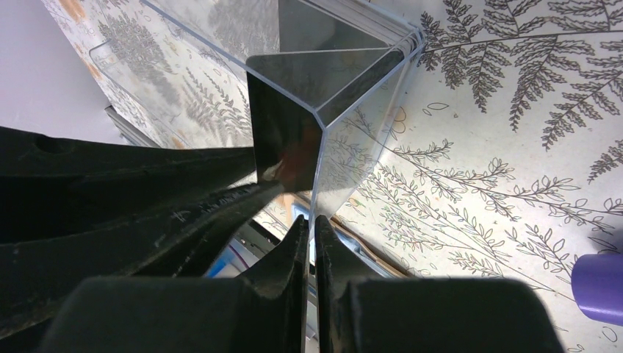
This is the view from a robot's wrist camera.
Query: what depth is pixel (446, 38) at
(Unit: centimetres) Round it.
Result: roughly 11 cm
Query: How far are pixel (446, 38) and pixel (469, 165) from each other in centimetres? Round it.
Result: roughly 6 cm
Query: I'm checking: pixel (348, 30) further than 6.5 cm from the camera?
Result: yes
Query: Tell me how far it is between pixel (599, 226) and pixel (536, 256). (Unit: centimetres) Round it.
Result: roughly 4 cm
Query: Give me the depth of pixel (536, 256). (Unit: centimetres) Round it.
Result: roughly 15 cm
Query: Camera distance of pixel (469, 165) in centimetres? Round it.
Result: roughly 14 cm
